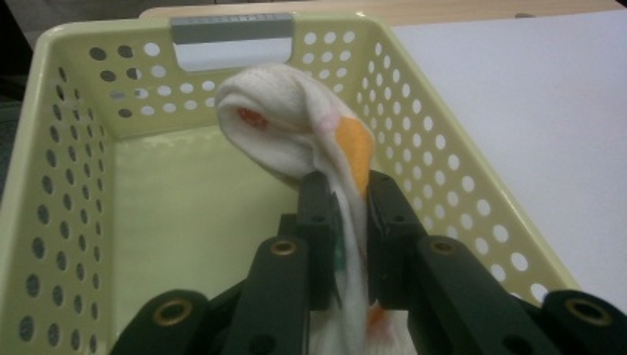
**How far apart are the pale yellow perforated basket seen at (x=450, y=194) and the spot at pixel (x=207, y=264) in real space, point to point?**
15 centimetres.

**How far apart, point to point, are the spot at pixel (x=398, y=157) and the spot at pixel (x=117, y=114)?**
20 centimetres.

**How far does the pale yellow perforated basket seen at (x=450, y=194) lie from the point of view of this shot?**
19 centimetres.

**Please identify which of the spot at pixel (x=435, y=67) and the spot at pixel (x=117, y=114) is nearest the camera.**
The spot at pixel (x=117, y=114).

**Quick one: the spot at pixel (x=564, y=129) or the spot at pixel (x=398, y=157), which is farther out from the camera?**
The spot at pixel (x=564, y=129).

